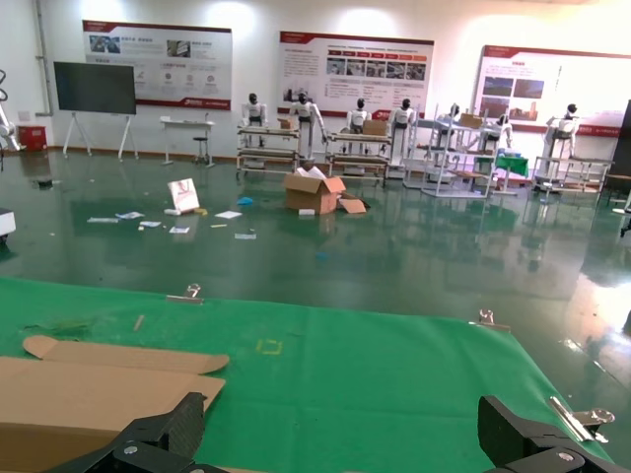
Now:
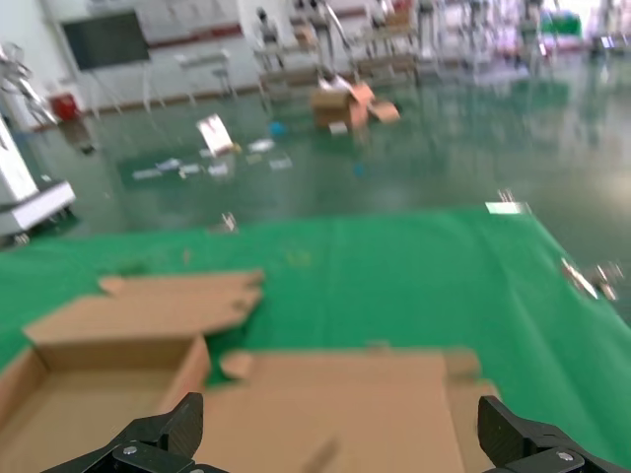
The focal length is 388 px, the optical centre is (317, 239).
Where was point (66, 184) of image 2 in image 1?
[10, 215]
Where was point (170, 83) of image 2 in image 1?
[148, 138]
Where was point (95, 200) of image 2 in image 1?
[37, 237]
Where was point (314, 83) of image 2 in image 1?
[289, 166]
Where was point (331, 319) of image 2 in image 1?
[302, 429]
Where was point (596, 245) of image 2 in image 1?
[542, 369]
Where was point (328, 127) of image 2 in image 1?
[297, 210]
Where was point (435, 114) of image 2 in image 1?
[398, 217]
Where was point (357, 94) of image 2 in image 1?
[329, 184]
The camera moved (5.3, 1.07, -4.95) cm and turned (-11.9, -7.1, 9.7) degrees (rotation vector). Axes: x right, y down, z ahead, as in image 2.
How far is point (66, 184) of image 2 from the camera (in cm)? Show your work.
Same point in image 1: (10, 215)
Lens distortion: small
Corrected for the turn = (10, 215) rotated by (11.9, 7.1, -9.7) degrees = (70, 184)
Disparity in x = 70 − 66 = 4 px, too small to triangulate
Depth by eye ≈ 315.5 cm
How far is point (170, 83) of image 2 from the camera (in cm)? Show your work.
Same point in image 1: (148, 138)
Lens distortion: small
Corrected for the turn = (148, 138) rotated by (11.9, 7.1, -9.7) degrees = (171, 81)
Disparity in y = 81 − 83 = -2 px, too small to triangulate
Depth by eye ≈ 759.7 cm
